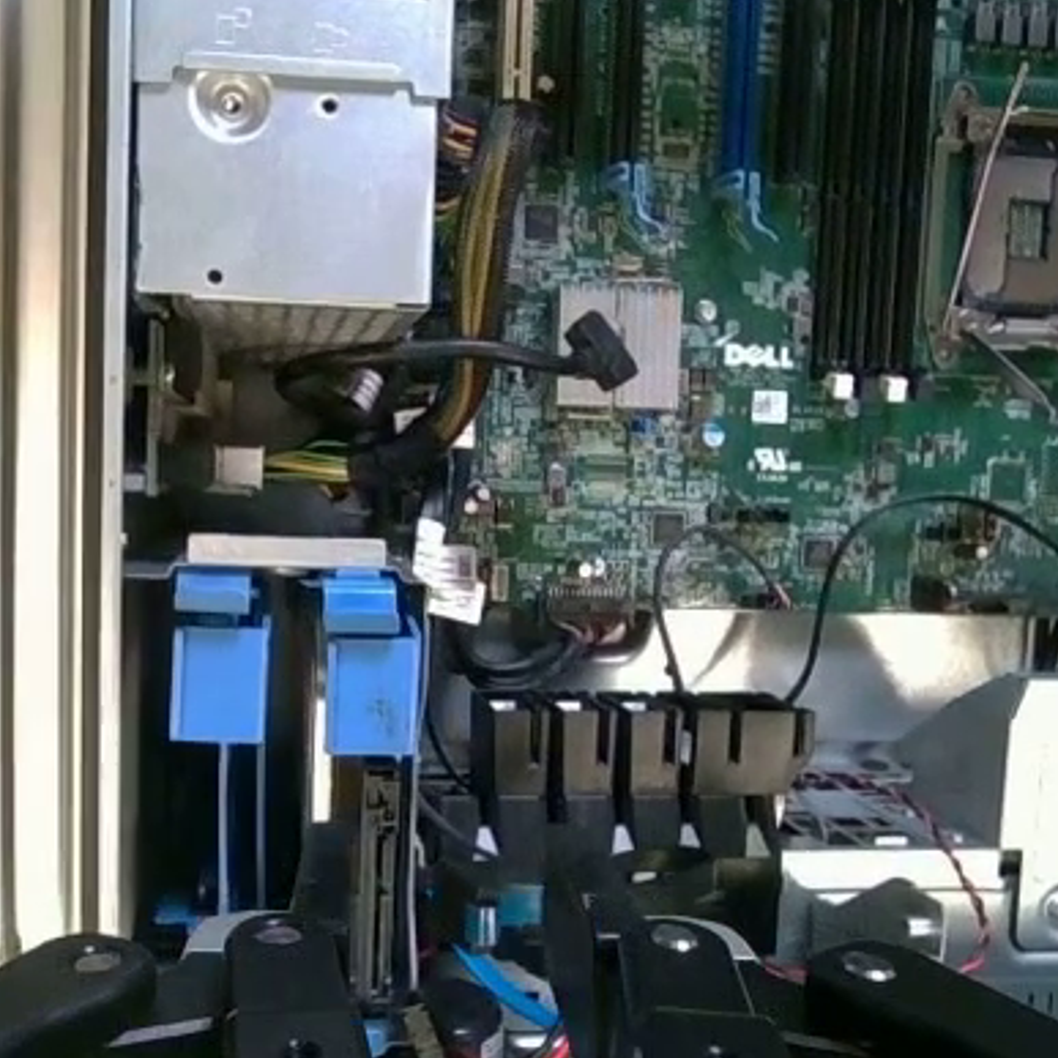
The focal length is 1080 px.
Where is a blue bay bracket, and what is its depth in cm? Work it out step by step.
Location: (375, 665)
Edge pixels: (370, 571), (376, 754)
Size in the image = √((376 - 370)² + (754 - 571)²) = 183 px
Actual size ≈ 4.2 cm
Distance = focal length · actual size / size in the image = 1080 · 4.2 / 183 = 24.8 cm
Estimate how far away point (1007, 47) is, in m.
0.39
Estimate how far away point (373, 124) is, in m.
0.23
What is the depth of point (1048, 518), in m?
0.41
